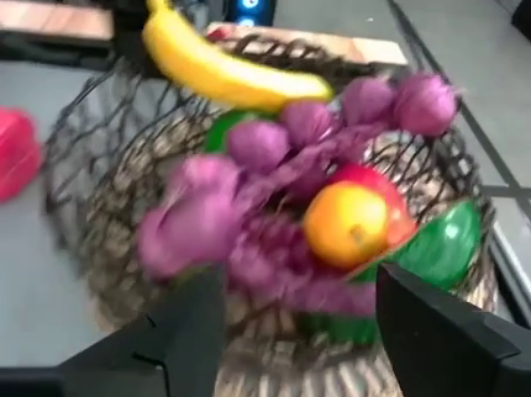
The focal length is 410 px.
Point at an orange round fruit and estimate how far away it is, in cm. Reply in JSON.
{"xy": [346, 217], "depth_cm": 24.9}
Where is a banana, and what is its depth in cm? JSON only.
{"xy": [245, 84], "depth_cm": 32.5}
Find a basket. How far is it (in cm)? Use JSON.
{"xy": [305, 385], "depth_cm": 28.7}
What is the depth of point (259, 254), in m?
0.243
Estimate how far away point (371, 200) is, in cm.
25.4
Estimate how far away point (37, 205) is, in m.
0.353
